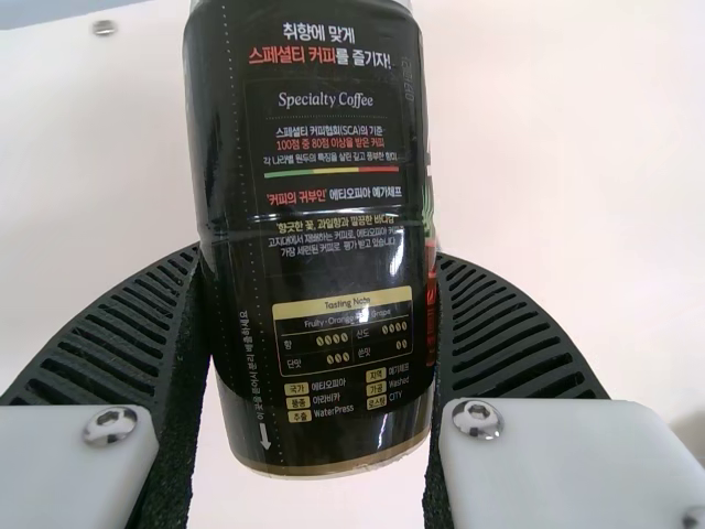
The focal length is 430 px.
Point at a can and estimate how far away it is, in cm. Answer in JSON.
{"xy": [306, 98], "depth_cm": 8.9}
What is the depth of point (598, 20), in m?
0.34
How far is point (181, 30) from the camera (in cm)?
32.2
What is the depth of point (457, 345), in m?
0.09
